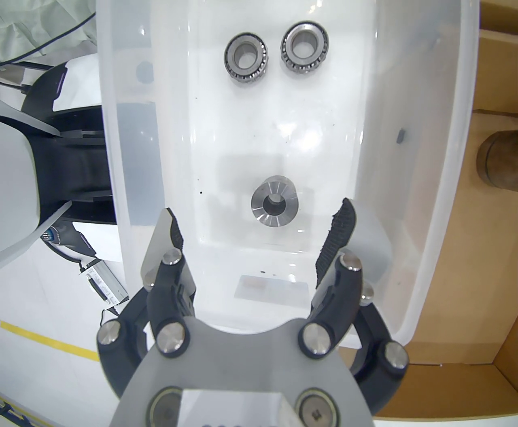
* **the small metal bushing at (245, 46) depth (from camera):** 16.2 centimetres
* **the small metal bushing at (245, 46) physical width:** 3.8 centimetres
